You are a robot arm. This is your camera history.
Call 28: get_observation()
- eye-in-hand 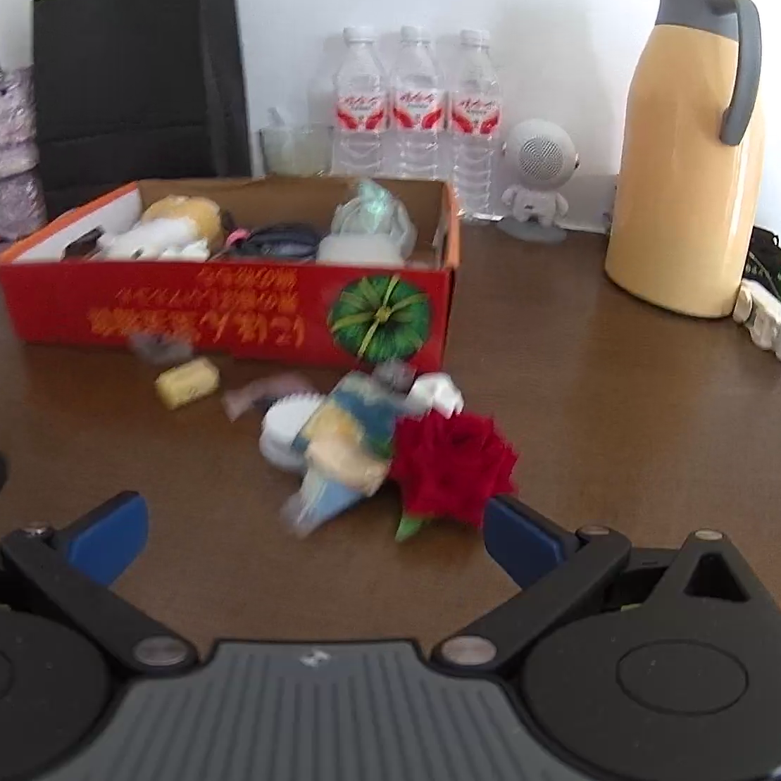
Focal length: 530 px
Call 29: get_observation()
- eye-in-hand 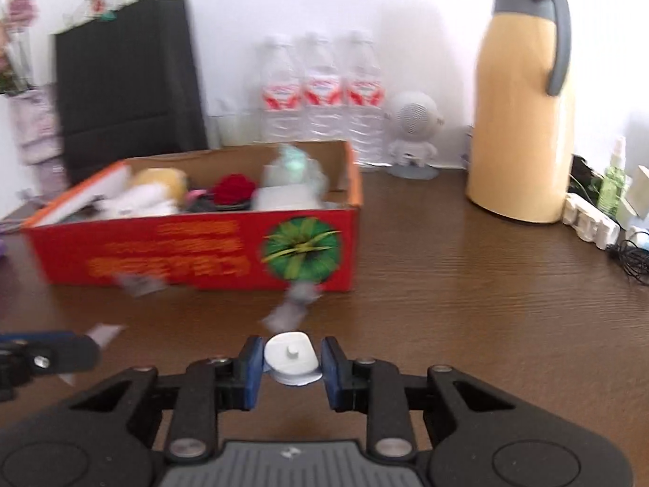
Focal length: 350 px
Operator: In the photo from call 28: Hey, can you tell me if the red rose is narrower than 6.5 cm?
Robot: Yes.
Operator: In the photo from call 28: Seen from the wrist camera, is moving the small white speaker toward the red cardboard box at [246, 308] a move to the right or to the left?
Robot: Left.
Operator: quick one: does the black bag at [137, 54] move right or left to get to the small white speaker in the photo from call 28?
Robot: Right.
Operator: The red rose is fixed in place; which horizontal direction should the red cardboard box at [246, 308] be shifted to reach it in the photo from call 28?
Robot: Right.
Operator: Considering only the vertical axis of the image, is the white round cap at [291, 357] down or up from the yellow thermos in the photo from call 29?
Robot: Down.
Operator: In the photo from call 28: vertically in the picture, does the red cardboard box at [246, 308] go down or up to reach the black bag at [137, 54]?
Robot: Up.
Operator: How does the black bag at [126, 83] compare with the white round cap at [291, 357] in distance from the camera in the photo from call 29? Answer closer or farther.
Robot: Farther.
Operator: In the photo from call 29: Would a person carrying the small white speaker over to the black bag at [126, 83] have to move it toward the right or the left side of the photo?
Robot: Left.
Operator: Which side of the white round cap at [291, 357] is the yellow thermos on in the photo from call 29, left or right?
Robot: Right.
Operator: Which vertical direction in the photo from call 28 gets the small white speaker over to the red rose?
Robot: Down.
